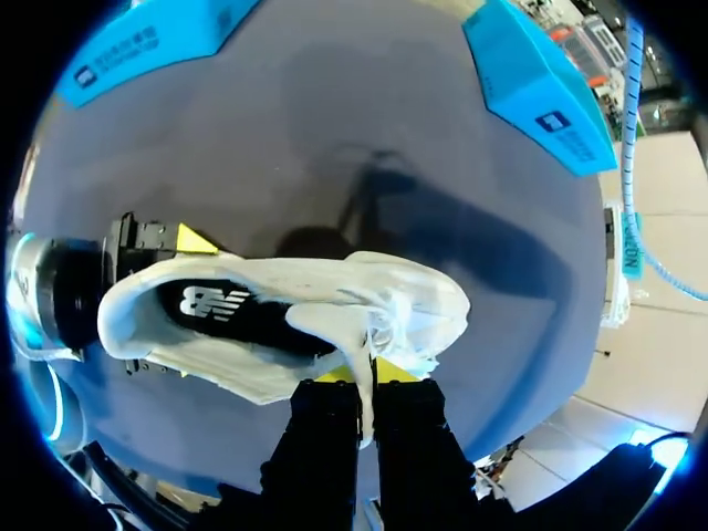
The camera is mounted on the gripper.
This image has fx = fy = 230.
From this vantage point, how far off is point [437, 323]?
18.1 centimetres
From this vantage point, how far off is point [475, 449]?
30.5 centimetres
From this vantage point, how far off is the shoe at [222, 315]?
15.3 centimetres
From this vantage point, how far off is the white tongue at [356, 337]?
11.5 centimetres
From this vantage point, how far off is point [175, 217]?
16.3 centimetres
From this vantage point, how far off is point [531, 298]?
31.2 centimetres
